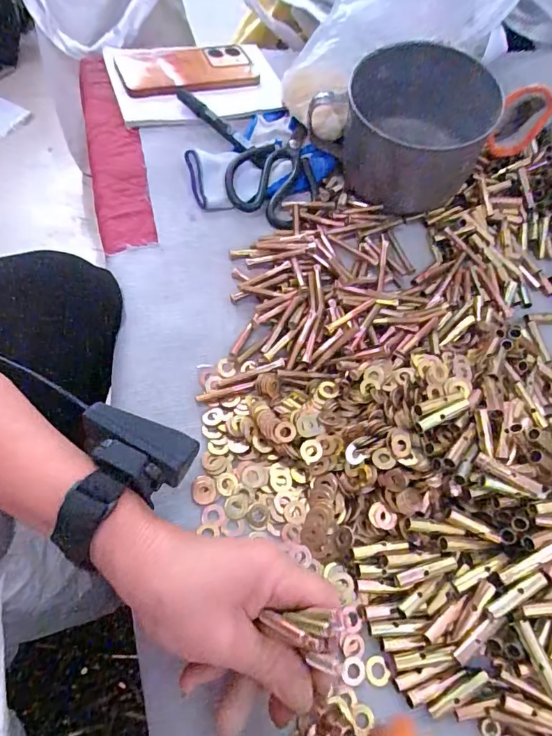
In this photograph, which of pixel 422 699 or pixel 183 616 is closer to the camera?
pixel 183 616

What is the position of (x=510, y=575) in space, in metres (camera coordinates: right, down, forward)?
(0.154, 0.136, 0.303)

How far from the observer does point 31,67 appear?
106.7cm

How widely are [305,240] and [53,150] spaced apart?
0.92m

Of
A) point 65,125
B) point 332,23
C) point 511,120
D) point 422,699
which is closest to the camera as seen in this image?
point 422,699

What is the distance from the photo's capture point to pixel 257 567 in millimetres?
248

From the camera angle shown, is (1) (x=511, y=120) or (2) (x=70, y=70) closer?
(1) (x=511, y=120)

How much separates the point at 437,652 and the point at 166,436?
8.77 inches

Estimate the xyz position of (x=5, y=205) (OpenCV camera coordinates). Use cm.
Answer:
(-61.0, -36.5, 104.4)

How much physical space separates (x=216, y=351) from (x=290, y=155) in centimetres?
24.5

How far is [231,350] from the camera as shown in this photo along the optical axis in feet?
1.25

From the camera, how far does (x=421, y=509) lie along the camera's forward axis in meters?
0.33

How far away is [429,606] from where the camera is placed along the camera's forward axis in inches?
12.26

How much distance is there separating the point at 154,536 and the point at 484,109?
48.0cm

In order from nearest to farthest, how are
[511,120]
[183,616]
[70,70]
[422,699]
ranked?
[183,616] < [422,699] < [511,120] < [70,70]

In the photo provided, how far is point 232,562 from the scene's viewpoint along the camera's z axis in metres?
0.25

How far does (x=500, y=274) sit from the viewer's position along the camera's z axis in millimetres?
451

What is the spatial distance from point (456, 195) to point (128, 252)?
0.34 meters

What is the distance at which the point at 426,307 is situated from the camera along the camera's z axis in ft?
1.40

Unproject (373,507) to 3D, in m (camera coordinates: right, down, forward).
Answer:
(0.070, 0.099, 0.331)

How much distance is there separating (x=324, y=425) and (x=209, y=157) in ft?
1.00

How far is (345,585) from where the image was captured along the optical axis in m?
0.31

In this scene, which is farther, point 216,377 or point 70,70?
point 70,70
